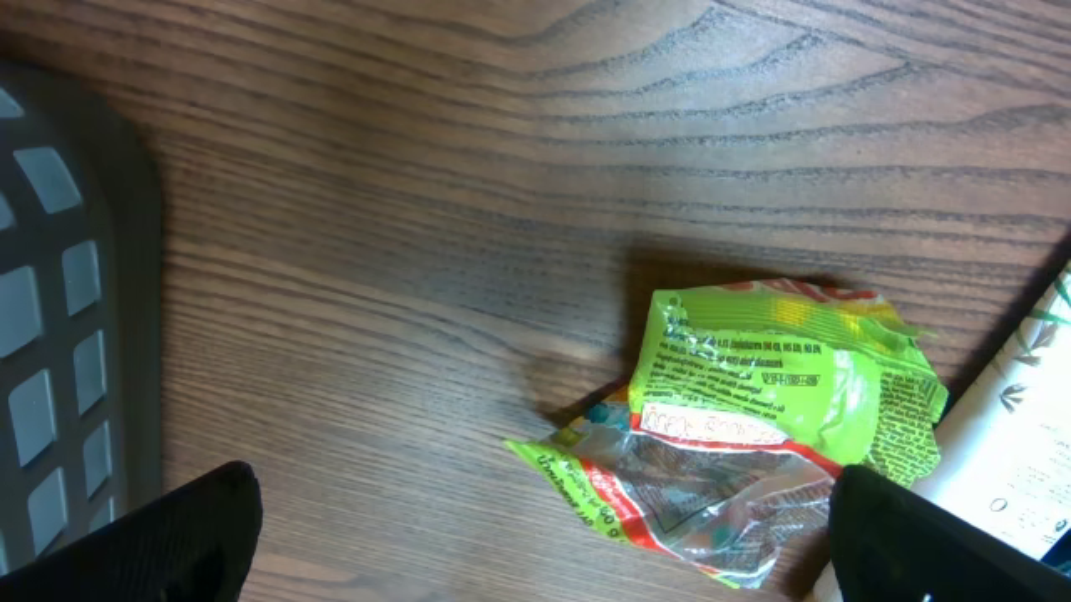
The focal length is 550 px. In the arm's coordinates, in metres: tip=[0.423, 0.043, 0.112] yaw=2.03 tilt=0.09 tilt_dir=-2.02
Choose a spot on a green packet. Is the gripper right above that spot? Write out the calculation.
Green packet: pixel (787, 390)
Spot straight below the gripper: (552, 272)
Offset right in the picture ≈ 0.071 m
Offset up in the picture ≈ -0.016 m
Picture right, in the arm's axes = (cos(yaw), sin(yaw)) = (cos(2.03), sin(2.03)) = (-0.443, 0.896)
Picture up, in the arm's axes = (-sin(yaw), cos(yaw)) = (-0.896, -0.443)
Move = offset right × picture right + offset up × picture up = 0.071 × (-0.443, 0.896) + (-0.016) × (-0.896, -0.443) = (-0.017, 0.071) m
New position = tip + move = (0.423, 0.043) + (-0.017, 0.071) = (0.406, 0.114) m
Length of the move = √((-0.017)² + 0.071²) = 0.073 m
Lined up (within 0.02 m)? 0.073 ≥ 0.02, so no
